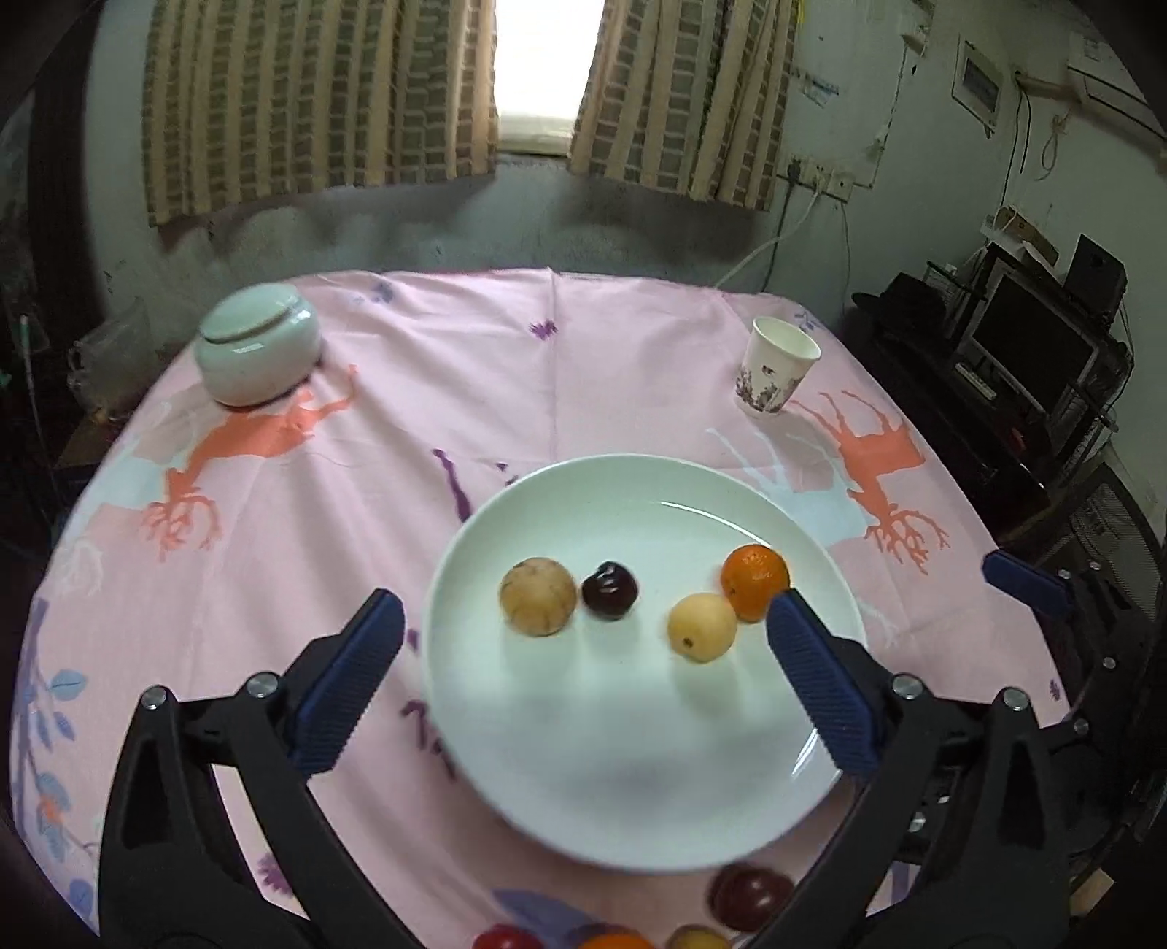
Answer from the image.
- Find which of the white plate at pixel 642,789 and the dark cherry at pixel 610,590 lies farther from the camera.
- It would be the dark cherry.
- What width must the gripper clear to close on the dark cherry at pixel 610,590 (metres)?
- About 0.031 m, judging by the image.
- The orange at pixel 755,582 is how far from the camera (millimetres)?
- Maybe 234 mm.
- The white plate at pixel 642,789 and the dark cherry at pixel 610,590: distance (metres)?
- It's about 0.112 m.
